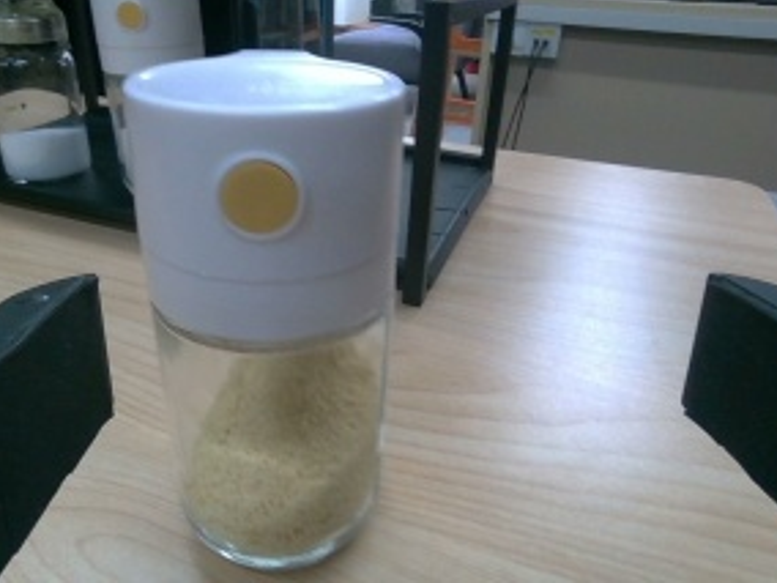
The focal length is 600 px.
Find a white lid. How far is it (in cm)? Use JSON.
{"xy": [264, 127], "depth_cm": 10.3}
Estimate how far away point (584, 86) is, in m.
1.532
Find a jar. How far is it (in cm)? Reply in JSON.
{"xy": [20, 39], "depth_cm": 36.4}
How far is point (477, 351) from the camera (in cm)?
26.1
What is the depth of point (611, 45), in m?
1.475
